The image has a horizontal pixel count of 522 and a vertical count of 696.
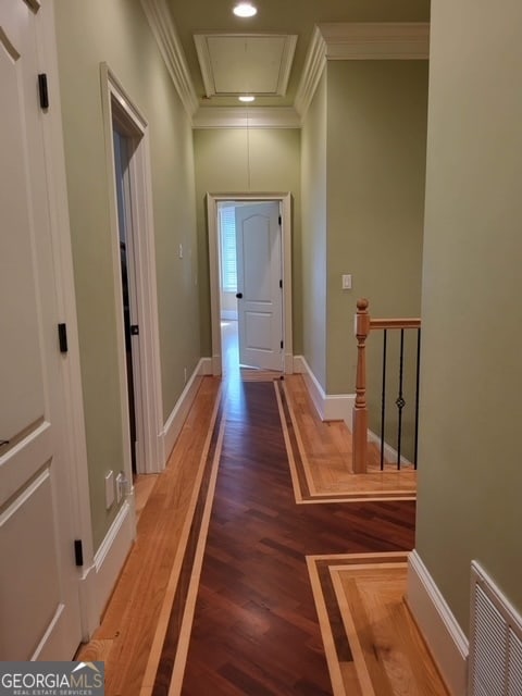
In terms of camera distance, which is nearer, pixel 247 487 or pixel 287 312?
pixel 247 487

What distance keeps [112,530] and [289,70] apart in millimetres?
4062

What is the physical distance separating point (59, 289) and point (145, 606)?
1290 mm

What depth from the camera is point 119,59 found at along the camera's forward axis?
2428 mm

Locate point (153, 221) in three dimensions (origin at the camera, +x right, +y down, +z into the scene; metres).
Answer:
(-0.70, -0.83, 3.23)

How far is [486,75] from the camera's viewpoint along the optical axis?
1.27 metres

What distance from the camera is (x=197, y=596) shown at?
2027mm

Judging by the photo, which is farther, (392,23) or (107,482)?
(392,23)

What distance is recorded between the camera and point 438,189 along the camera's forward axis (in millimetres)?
1607

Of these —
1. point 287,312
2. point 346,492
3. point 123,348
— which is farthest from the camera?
point 287,312

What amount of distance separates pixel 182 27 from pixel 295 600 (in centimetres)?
380

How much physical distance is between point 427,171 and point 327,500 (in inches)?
74.2

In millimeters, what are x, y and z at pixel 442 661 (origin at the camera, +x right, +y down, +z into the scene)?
(589, 1020, 1604)

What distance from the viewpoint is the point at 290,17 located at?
11.4 feet

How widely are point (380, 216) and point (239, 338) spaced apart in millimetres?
3039

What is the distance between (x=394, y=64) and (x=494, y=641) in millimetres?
4007

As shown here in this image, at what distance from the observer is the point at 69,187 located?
5.67ft

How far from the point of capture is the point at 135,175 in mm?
2951

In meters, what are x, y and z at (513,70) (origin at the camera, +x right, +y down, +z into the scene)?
(0.58, -0.64, 1.14)

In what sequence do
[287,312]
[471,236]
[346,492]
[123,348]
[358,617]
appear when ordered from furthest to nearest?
[287,312]
[346,492]
[123,348]
[358,617]
[471,236]

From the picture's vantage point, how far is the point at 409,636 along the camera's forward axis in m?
1.78

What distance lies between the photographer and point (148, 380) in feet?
10.2

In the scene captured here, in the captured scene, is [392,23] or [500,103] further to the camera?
[392,23]
